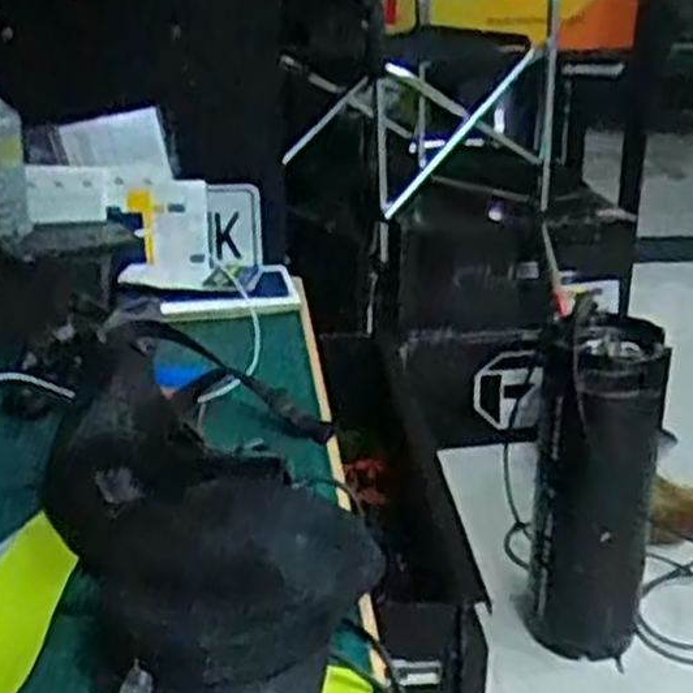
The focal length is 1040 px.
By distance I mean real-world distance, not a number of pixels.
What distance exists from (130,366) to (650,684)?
4.309 ft

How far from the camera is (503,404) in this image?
2709 mm

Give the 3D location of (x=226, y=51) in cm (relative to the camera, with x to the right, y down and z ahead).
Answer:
(-17.2, -42.1, 147.6)

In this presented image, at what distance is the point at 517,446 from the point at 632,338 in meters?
0.88

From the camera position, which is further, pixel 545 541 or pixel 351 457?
pixel 545 541

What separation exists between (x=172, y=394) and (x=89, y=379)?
85 millimetres

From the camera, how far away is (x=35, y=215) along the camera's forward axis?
4.338ft

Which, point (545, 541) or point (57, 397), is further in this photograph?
point (545, 541)

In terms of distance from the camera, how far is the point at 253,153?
164.0cm

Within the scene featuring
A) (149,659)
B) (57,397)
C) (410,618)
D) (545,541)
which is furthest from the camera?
(545,541)

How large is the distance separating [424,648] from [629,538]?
1.15 m

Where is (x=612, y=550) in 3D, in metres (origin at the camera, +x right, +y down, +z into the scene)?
(0.496, 0.379, 1.951)

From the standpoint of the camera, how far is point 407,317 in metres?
2.57

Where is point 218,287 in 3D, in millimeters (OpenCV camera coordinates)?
(-165, -76, 1340)

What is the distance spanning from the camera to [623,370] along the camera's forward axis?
171.4 cm

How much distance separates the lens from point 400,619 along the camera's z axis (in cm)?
88.6

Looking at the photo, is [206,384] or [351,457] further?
[351,457]

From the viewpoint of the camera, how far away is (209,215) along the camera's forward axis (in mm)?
1380

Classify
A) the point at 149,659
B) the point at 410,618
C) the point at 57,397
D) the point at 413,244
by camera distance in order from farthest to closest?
the point at 413,244, the point at 57,397, the point at 410,618, the point at 149,659

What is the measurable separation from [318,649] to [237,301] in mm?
651

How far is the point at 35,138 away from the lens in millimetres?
1307

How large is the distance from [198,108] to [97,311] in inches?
20.49

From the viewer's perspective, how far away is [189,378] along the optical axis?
1054 mm
